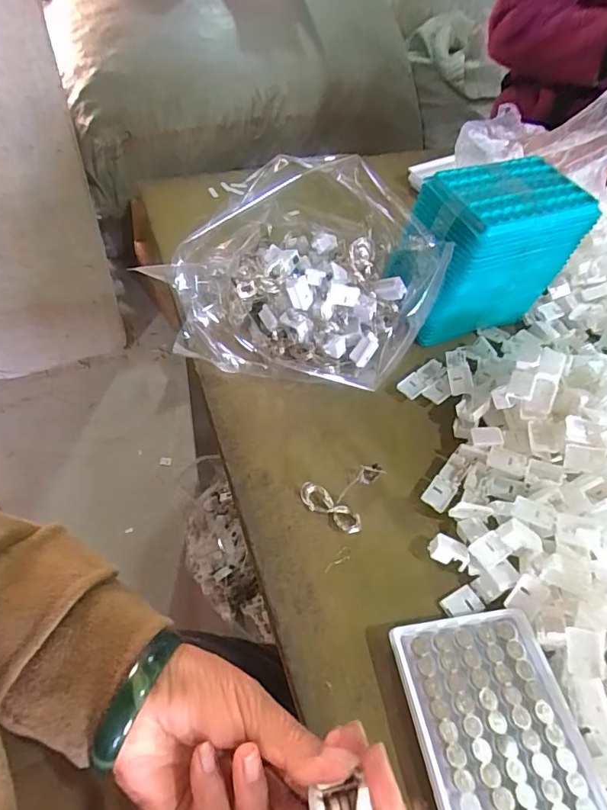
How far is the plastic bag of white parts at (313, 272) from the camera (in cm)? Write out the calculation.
Opposite edges: (136, 270), (447, 270)
Physical span ≈ 28.6 cm
Span in the image = 447 - 136 = 311 px
Focal length ≈ 490 px
Depth = focal length × physical span / span in the image = 490 × 28.6 / 311 = 45.1 cm
